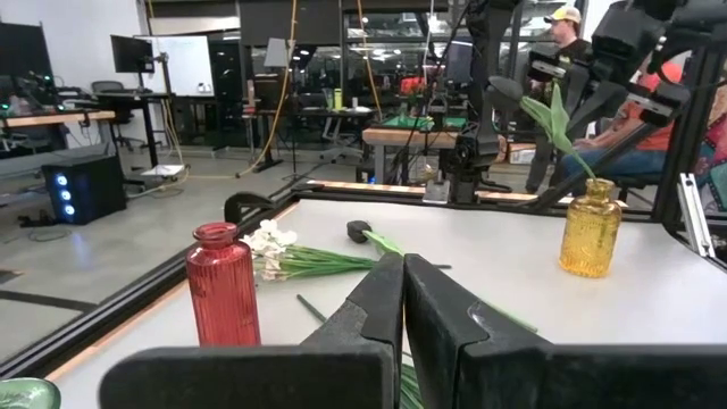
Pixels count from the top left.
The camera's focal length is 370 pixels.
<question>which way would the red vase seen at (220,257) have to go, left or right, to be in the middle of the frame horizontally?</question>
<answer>right</answer>
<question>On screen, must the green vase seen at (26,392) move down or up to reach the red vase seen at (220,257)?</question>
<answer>up</answer>
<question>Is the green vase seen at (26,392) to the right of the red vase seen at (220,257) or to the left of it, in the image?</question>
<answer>left</answer>
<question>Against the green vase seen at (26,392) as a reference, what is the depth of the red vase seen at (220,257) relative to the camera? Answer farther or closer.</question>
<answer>farther</answer>
